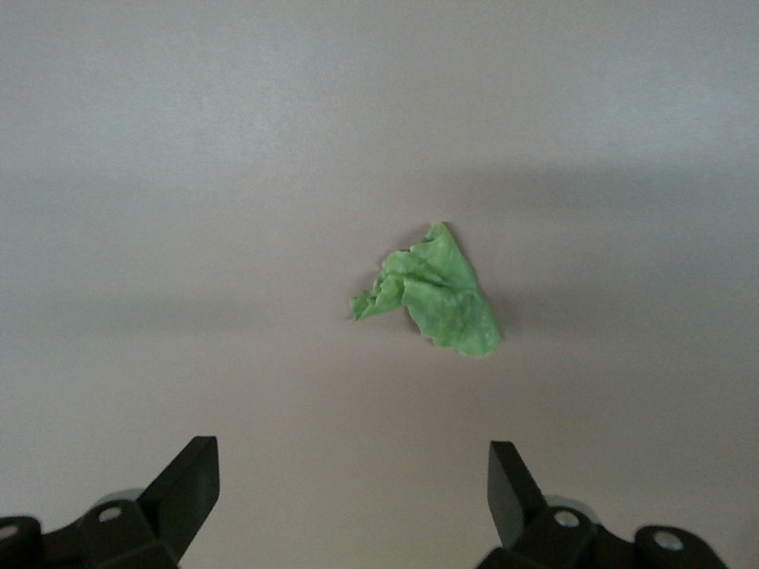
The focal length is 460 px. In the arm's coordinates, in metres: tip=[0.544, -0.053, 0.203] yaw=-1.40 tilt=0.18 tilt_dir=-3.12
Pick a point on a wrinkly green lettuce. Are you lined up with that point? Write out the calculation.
Wrinkly green lettuce: pixel (428, 279)
Going straight down, the gripper lands at: (376, 302)
Offset right in the picture ≈ 0.040 m
Offset up in the picture ≈ 0.018 m
Picture right, in the arm's axes = (cos(yaw), sin(yaw)) = (cos(-1.40), sin(-1.40)) = (0.170, -0.985)
Picture up, in the arm's axes = (-sin(yaw), cos(yaw)) = (0.985, 0.170)
Move = offset right × picture right + offset up × picture up = 0.040 × (0.170, -0.985) + 0.018 × (0.985, 0.170) = (0.025, -0.036) m
Goal = tip + move = (0.544, -0.053) + (0.025, -0.036) = (0.569, -0.089) m
Length of the move = √(0.025² + (-0.036)²) = 0.044 m
Lined up (within 0.02 m)? 0.044 ≥ 0.02, so no
